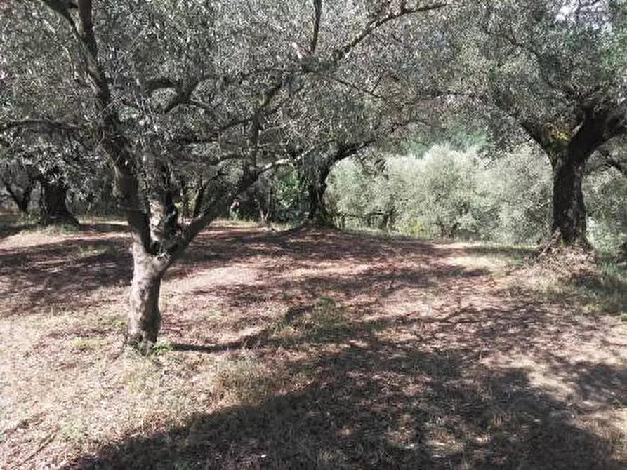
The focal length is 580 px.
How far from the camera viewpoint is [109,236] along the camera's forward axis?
1683 cm

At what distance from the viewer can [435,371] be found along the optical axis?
24.0 feet

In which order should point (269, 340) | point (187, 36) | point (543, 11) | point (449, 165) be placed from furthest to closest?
point (449, 165), point (543, 11), point (269, 340), point (187, 36)

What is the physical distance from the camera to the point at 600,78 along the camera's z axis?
922cm

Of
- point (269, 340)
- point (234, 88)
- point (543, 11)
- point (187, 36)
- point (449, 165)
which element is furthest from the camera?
point (449, 165)

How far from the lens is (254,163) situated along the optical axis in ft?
23.0

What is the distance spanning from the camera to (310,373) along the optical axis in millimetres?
7051

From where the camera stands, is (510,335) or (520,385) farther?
(510,335)

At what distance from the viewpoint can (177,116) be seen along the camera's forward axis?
23.6 ft

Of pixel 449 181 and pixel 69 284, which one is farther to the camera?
pixel 449 181

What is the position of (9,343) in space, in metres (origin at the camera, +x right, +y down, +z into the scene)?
(-4.07, 1.45, 7.75)

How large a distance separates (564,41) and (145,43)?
684cm

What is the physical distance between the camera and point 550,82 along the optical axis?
9.87 meters

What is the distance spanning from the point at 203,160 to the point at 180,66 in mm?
1180

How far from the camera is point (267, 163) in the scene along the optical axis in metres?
7.56

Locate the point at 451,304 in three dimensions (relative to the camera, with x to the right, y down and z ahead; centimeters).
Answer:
(241, 122, 1014)

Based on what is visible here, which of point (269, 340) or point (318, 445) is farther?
point (269, 340)

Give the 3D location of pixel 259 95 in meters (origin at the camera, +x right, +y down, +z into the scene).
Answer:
(-0.65, -1.69, 6.99)

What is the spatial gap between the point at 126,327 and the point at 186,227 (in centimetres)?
190

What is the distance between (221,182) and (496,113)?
6699 millimetres

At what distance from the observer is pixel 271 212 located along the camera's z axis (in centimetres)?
2656

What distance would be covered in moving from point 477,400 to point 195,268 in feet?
24.5

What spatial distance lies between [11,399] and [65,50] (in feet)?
12.1
